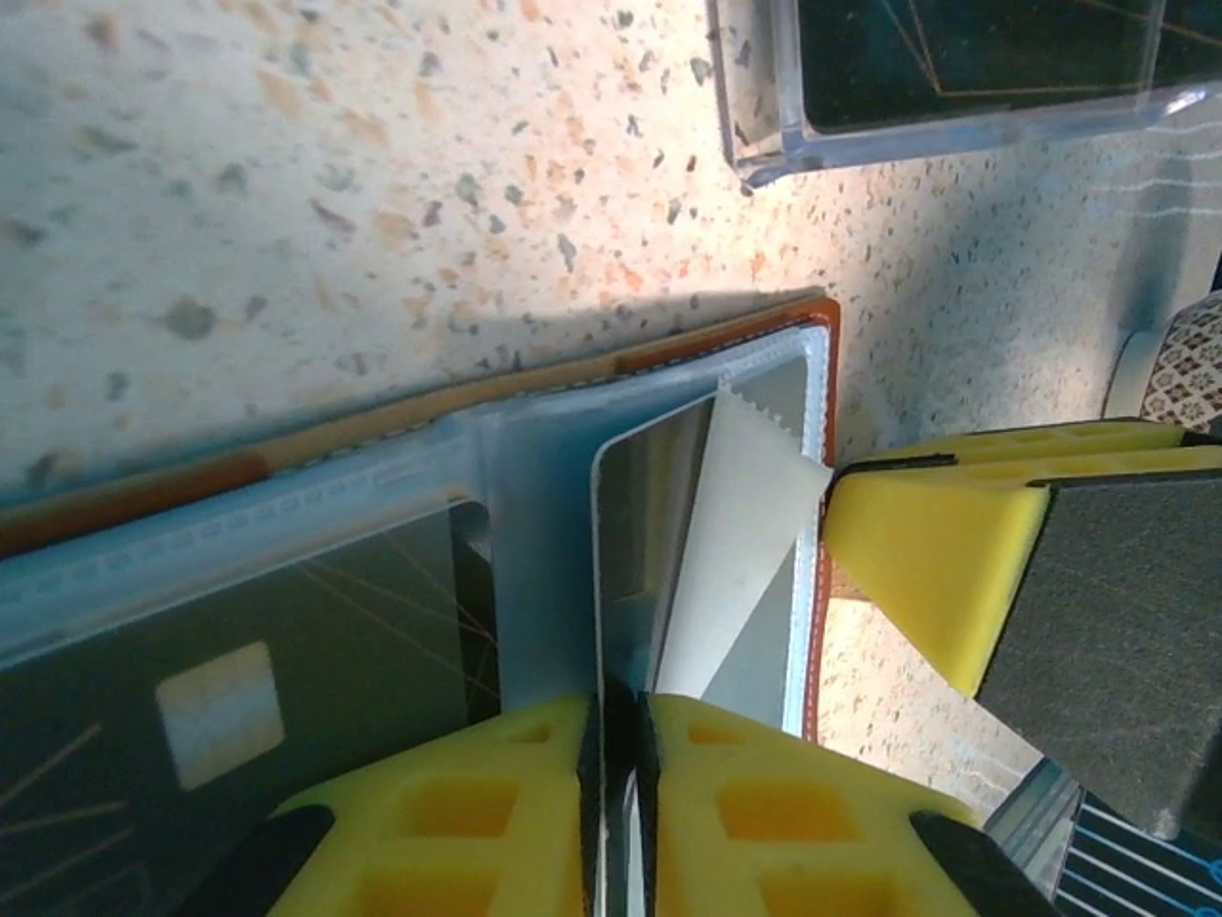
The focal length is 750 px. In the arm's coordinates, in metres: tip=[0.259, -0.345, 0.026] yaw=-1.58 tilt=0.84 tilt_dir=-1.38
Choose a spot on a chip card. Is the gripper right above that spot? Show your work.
Chip card: pixel (287, 652)
Spot straight below the gripper: (597, 716)
Offset right in the picture ≈ -0.034 m
Offset up in the picture ≈ 0.023 m
Picture right, in the arm's axes = (cos(yaw), sin(yaw)) = (cos(-1.58), sin(-1.58)) = (-0.009, -1.000)
Picture up, in the arm's axes = (-sin(yaw), cos(yaw)) = (1.000, -0.009)
Move = offset right × picture right + offset up × picture up = -0.034 × (-0.009, -1.000) + 0.023 × (1.000, -0.009) = (0.023, 0.034) m
New position = tip + move = (0.259, -0.345) + (0.023, 0.034) = (0.282, -0.311) m
Length of the move = √(0.023² + 0.034²) = 0.041 m
Lined up (within 0.02 m)? 0.041 ≥ 0.02, so no
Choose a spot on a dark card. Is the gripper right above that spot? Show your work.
Dark card: pixel (659, 554)
Spot straight below the gripper: (597, 716)
Offset right in the picture ≈ 0.016 m
Offset up in the picture ≈ 0.016 m
Picture right, in the arm's axes = (cos(yaw), sin(yaw)) = (cos(-1.58), sin(-1.58)) = (-0.009, -1.000)
Picture up, in the arm's axes = (-sin(yaw), cos(yaw)) = (1.000, -0.009)
Move = offset right × picture right + offset up × picture up = 0.016 × (-0.009, -1.000) + 0.016 × (1.000, -0.009) = (0.016, -0.016) m
New position = tip + move = (0.259, -0.345) + (0.016, -0.016) = (0.275, -0.361) m
Length of the move = √(0.016² + (-0.016)²) = 0.023 m
Lined up (within 0.02 m)? 0.023 ≥ 0.02, so no
